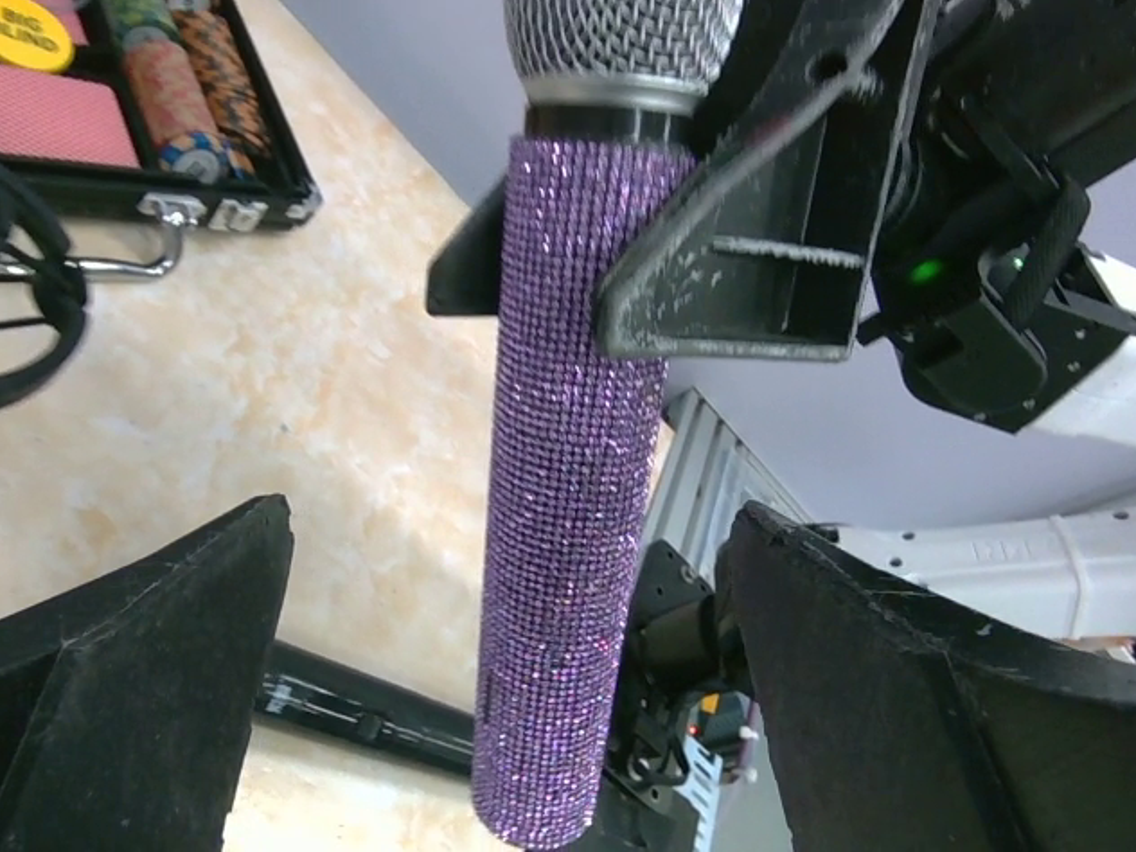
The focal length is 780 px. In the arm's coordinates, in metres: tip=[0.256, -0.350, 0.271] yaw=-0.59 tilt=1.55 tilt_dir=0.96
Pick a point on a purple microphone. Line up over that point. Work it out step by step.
Purple microphone: pixel (619, 51)
Going straight down, the gripper lands at: (112, 783)
Gap right in the picture ~ -0.018 m (as if seen from straight overhead; perspective puts the point's pixel right of the landing spot)
Gap up in the picture ~ 0.068 m
Picture right, in the arm's axes = (cos(yaw), sin(yaw)) = (cos(-0.59), sin(-0.59)) = (0.831, -0.556)
Picture up, in the arm's axes = (-sin(yaw), cos(yaw)) = (0.556, 0.831)
Move = gap right * picture right + gap up * picture up = -0.018 * (0.831, -0.556) + 0.068 * (0.556, 0.831) = (0.023, 0.067) m
Target = tip + move = (0.256, -0.350) + (0.023, 0.067) = (0.279, -0.283) m
Length of the move = sqrt(0.023**2 + 0.067**2) = 0.071 m
Lined up already (within 0.02 m)? 0.071 >= 0.02, so no
